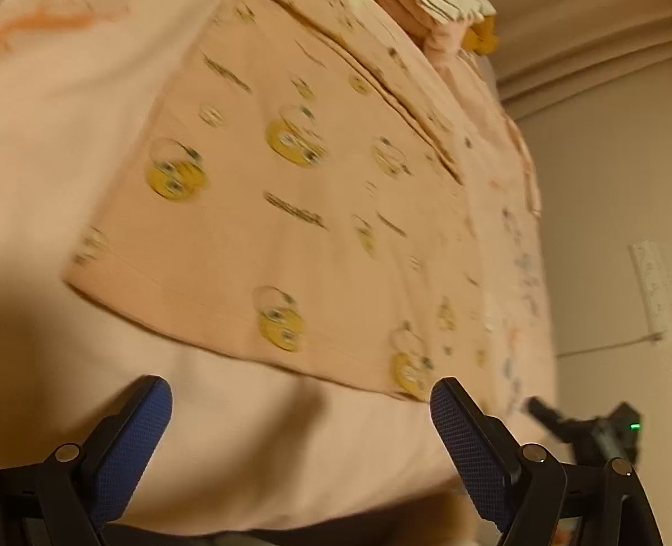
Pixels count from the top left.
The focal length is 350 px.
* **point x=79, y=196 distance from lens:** 3.6 inches
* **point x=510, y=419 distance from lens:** 14.4 inches
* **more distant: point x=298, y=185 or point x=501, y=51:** point x=501, y=51
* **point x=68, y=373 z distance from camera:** 3.1 inches
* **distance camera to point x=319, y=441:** 5.6 inches
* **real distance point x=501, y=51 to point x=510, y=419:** 62.6 inches
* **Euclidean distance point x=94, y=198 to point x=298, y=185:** 4.1 inches
